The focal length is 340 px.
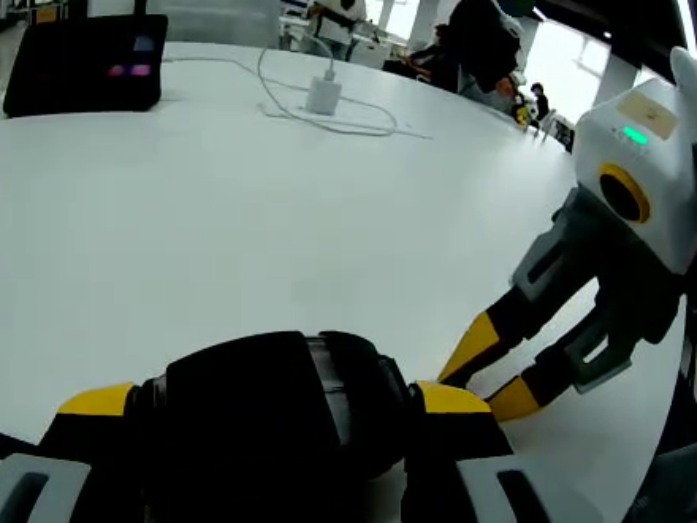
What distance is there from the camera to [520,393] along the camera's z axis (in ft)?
0.462

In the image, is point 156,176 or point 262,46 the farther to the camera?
point 262,46

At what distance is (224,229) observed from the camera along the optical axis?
0.779 ft

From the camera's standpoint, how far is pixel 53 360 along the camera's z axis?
0.385 ft

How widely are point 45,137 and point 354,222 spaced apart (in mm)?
358

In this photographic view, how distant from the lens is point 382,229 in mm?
303

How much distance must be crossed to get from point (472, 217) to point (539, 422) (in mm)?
253

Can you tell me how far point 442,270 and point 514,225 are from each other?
200 millimetres

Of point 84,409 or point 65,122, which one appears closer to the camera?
point 84,409

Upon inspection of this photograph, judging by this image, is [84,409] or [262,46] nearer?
[84,409]

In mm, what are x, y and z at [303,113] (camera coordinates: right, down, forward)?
(-63, -225, 474)

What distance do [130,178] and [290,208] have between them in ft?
0.482

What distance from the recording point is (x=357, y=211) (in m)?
0.310

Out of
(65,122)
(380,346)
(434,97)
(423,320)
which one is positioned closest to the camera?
(380,346)

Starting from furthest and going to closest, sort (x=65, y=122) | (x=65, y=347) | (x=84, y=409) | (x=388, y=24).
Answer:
1. (x=388, y=24)
2. (x=65, y=122)
3. (x=65, y=347)
4. (x=84, y=409)

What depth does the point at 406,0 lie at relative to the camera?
5224mm

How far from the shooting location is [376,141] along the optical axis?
18.49 inches

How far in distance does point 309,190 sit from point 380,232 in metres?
0.078

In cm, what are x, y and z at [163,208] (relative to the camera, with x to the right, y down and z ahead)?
(-14.2, -4.0, 23.0)

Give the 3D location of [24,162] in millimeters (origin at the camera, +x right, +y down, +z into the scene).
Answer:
(-312, -93, 202)

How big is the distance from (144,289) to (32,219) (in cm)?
12.2

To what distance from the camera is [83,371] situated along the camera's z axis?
124 millimetres

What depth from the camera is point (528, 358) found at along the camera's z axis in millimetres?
239
